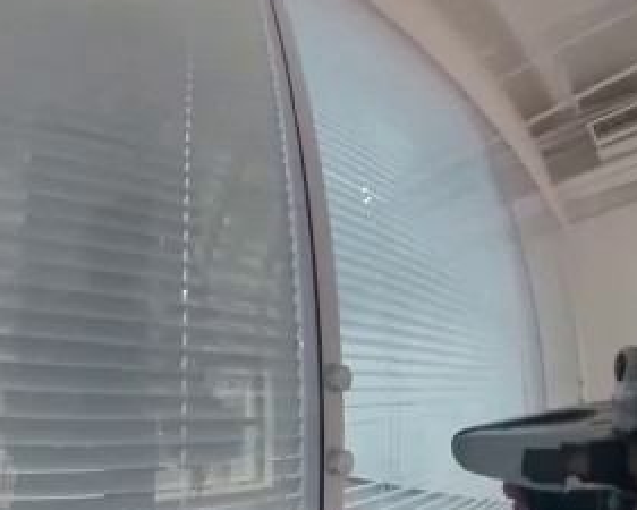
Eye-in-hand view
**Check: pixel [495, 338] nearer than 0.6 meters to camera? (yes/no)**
no

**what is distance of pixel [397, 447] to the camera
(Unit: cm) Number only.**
44.8

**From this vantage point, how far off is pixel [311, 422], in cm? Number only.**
35.4

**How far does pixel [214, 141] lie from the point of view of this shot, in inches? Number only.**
15.8

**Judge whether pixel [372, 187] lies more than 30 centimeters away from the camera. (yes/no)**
yes

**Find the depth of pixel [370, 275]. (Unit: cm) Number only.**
51.6

